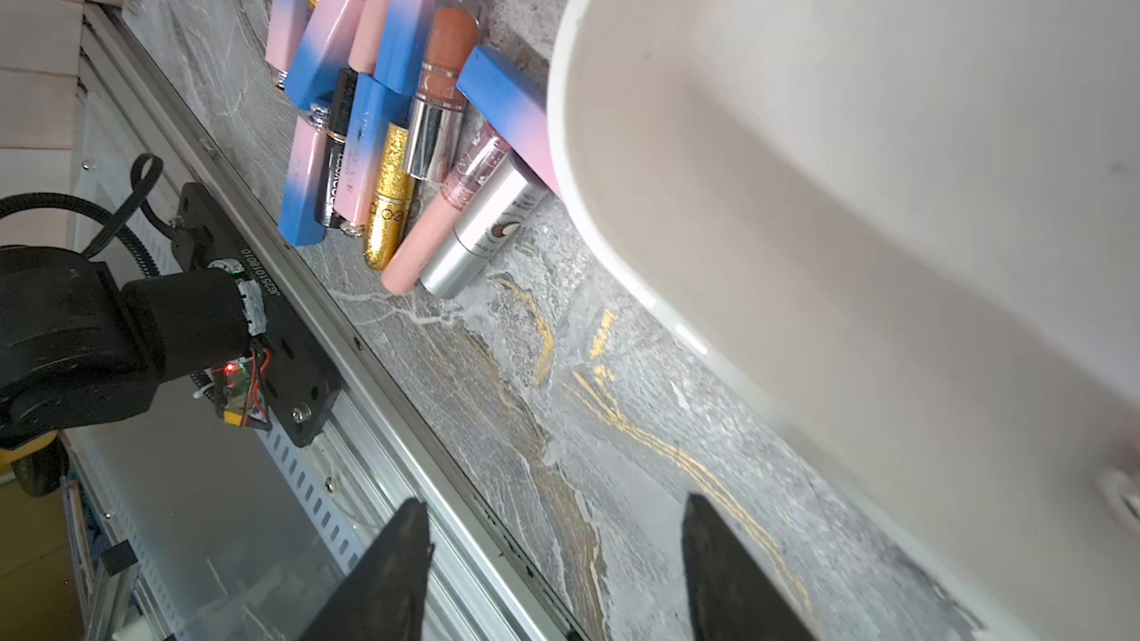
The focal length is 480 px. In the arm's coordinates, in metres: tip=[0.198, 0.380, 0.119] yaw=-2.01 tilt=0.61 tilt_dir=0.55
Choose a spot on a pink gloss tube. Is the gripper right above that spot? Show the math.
Pink gloss tube: pixel (489, 148)
Going straight down, the gripper lands at: (700, 361)
Offset right in the picture ≈ -0.089 m
Offset up in the picture ≈ 0.076 m
Picture right, in the arm's axes = (cos(yaw), sin(yaw)) = (cos(-2.01), sin(-2.01)) = (-0.425, -0.905)
Picture up, in the arm's axes = (-sin(yaw), cos(yaw)) = (0.905, -0.425)
Move = offset right · picture right + offset up · picture up = -0.089 · (-0.425, -0.905) + 0.076 · (0.905, -0.425) = (0.107, 0.048) m
Goal = tip + move = (0.198, 0.380) + (0.107, 0.048) = (0.305, 0.428) m
Distance to move = √(0.107² + 0.048²) = 0.117 m
Lined up (within 0.02 m)? 0.117 ≥ 0.02, so no
